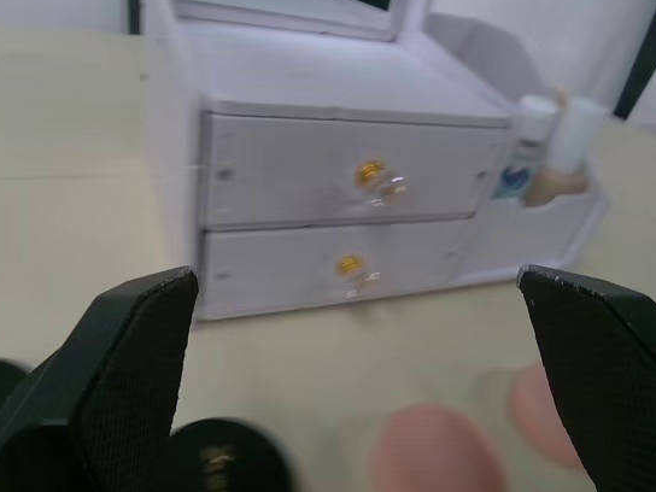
Is distance camera to the point at (147, 455) smaller than 0.03 meters? No.
How much further away from here is the point at (262, 19) than the point at (318, 242)? Approximately 0.05 meters.
Check whether the distance from the camera to the point at (391, 110) exceeds 0.27 meters. No.
Compare the point at (496, 230) with the point at (302, 209): which one is closer to the camera? The point at (302, 209) is the nearer one.
Camera distance of the point at (290, 3)? Looks like 0.32 meters.
What's the 3D distance the point at (147, 455) to the point at (290, 3)? Straight line: 0.32 meters.
